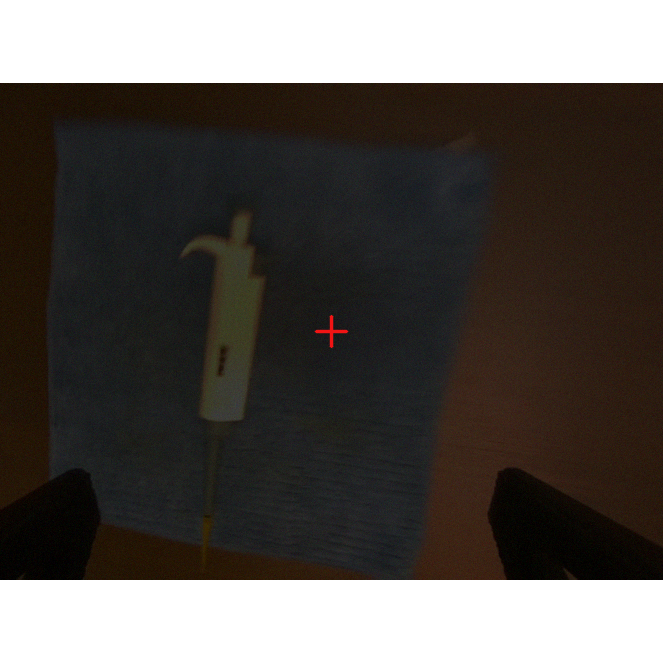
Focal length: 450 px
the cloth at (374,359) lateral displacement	right by 2 inches
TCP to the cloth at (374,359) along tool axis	8 inches
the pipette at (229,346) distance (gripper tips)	8 inches
